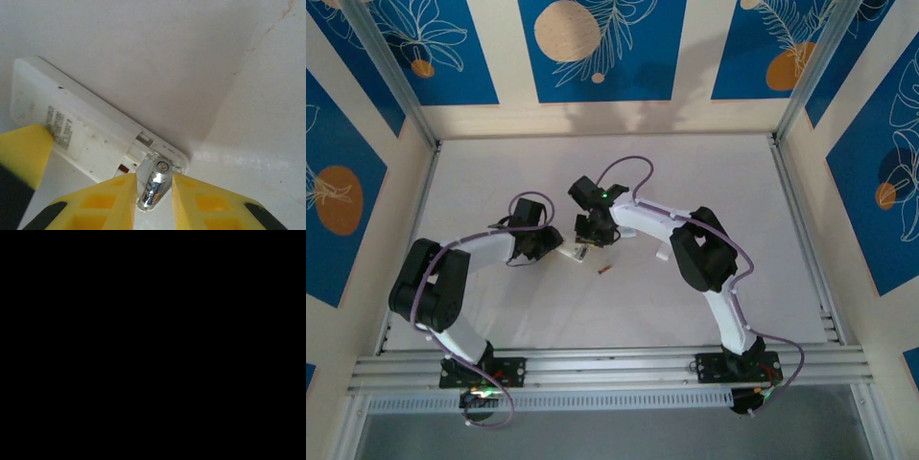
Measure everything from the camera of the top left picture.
Operator: how much further forward from the gripper tips to the remote at (91, 135)
A) 25 mm
B) 15 mm
Robot: A) 25 mm
Operator: The battery at (155, 188): lateral and vertical shift needed to align the TCP?
Robot: Right 1 mm and down 16 mm
Operator: alignment move for the remote at (91, 135)?
A) left 38 mm and up 11 mm
B) right 38 mm and up 11 mm
Robot: A) left 38 mm and up 11 mm
Operator: How much approach distance remains between the fingertips and the battery at (155, 188)?
Robot: 10 mm
